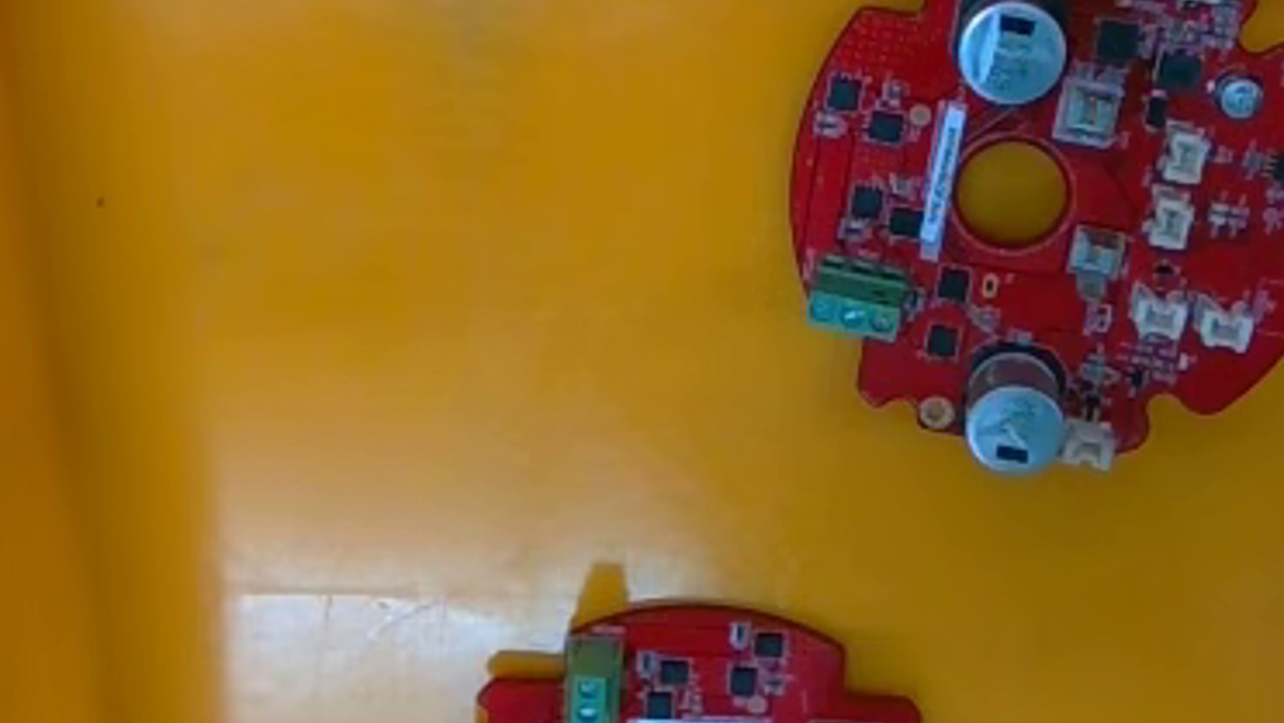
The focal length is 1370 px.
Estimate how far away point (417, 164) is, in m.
0.233
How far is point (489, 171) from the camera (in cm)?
23.4
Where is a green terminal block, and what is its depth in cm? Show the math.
Position in the image: (839, 295)
Edges: (810, 290), (902, 308)
Size in the image = sqrt((902 - 810)^2 + (308 - 290)^2) = 94 px
Actual size: about 1.5 cm
Depth = focal length * actual size / size in the image = 1370 * 1.5 / 94 = 21.9 cm
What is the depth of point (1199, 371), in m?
0.230
